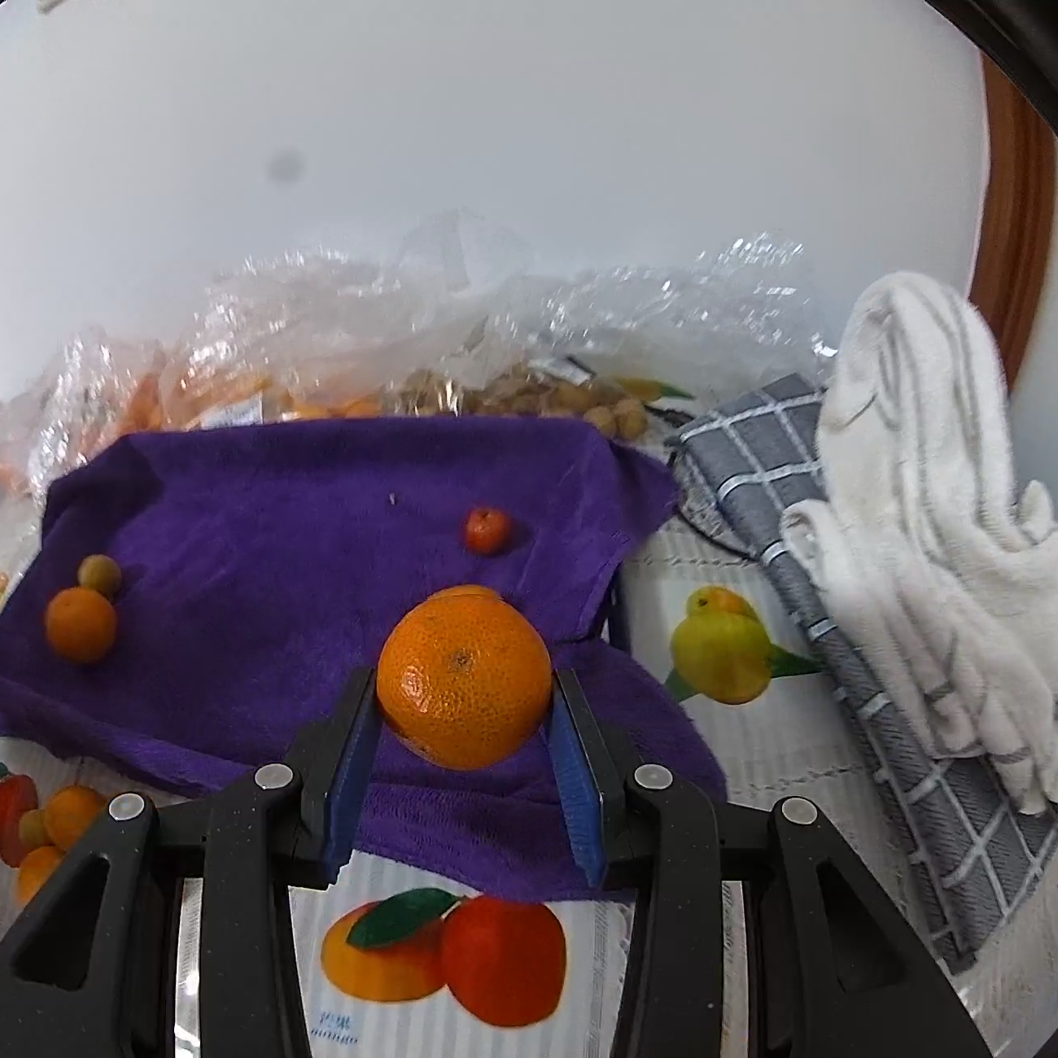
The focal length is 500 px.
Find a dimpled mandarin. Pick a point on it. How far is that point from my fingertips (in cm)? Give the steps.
Where the fingertips would meet: pixel (466, 692), depth ≈ 12.9 cm
Dimpled mandarin: pixel (464, 676), depth ≈ 10.1 cm
Ahead = object depth − fingertip depth = 10.1 − 12.9 = -2.8 cm
Right of the fingertips ≈ -0.1 cm
Down from the fingertips ≈ -1.1 cm
Total distance = √(ahead² + right² + down²) = √((-2.8)² + (-0.1)² + (-1.1)²) = 3.0 cm
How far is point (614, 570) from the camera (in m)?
0.195
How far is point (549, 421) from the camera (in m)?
0.263
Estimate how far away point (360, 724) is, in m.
0.095
